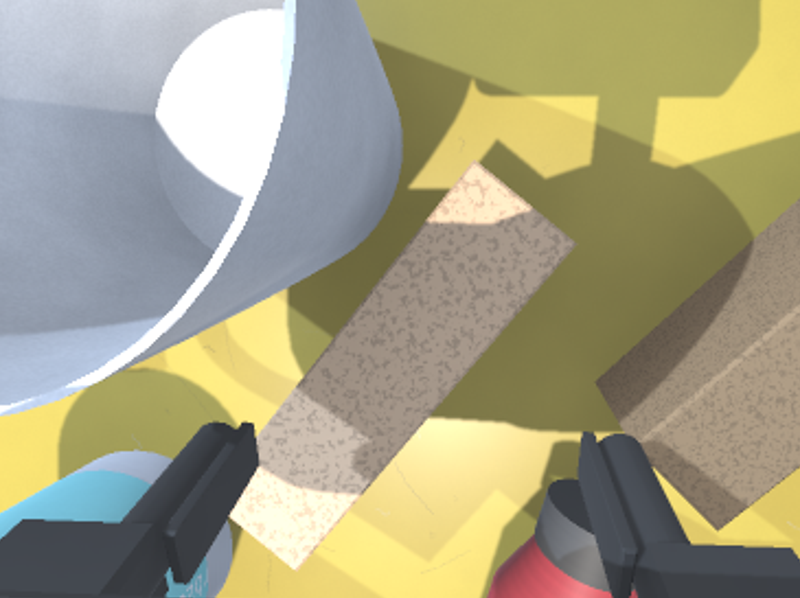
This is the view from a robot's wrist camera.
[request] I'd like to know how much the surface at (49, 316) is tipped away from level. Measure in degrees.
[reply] 85 deg
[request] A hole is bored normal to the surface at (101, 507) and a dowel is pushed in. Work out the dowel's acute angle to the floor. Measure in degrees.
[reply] 0 deg
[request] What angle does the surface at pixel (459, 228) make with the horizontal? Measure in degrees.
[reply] 0 deg
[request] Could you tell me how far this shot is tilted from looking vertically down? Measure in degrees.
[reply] 14 deg
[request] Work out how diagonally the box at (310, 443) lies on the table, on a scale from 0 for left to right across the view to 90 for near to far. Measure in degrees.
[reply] 52 deg
